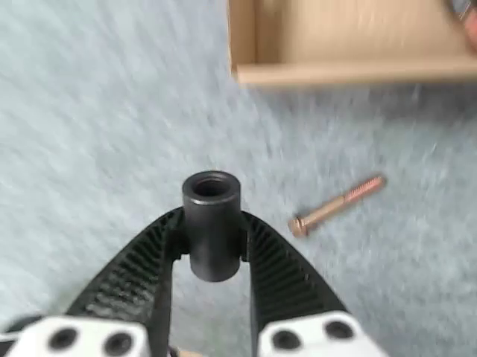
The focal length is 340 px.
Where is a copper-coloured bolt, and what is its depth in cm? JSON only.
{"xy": [340, 204], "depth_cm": 23.8}
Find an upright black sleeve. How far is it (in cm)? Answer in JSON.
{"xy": [212, 203], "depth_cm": 10.9}
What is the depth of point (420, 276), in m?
0.24
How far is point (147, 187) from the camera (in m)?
0.28
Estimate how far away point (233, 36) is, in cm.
18.8
